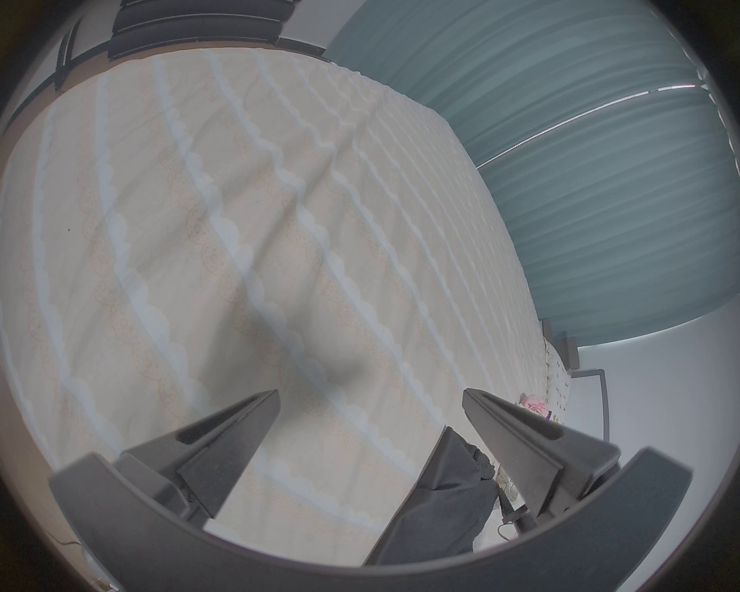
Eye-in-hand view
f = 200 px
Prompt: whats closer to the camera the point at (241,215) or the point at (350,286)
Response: the point at (241,215)

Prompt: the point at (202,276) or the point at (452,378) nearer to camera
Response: the point at (202,276)

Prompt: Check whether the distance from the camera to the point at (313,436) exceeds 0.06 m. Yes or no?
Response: yes

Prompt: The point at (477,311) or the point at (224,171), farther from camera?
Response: the point at (477,311)

